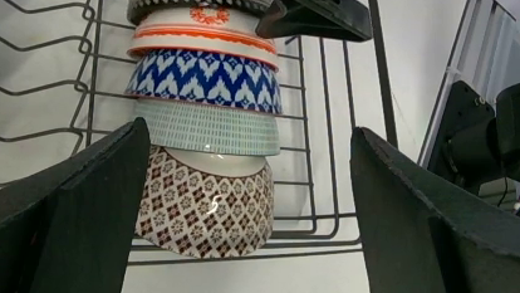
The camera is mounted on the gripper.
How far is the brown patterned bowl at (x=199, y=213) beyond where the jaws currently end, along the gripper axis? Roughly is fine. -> Around 4 centimetres to go.
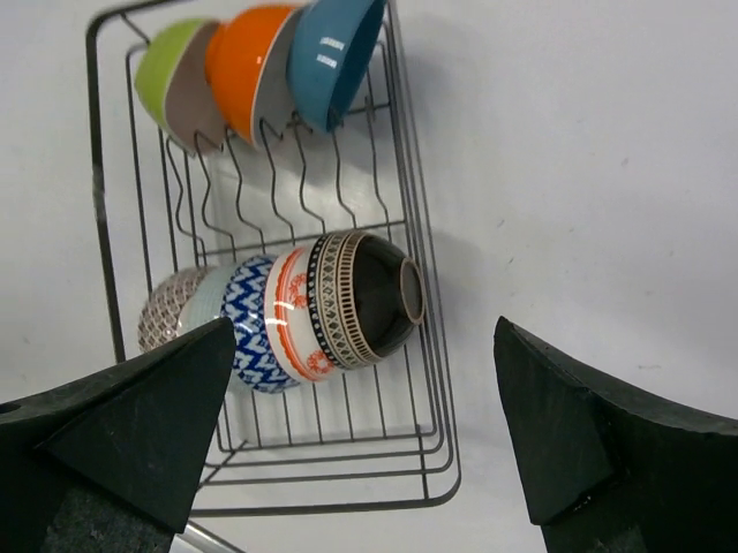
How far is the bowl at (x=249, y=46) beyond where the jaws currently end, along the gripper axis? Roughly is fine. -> Around 24 centimetres to go.
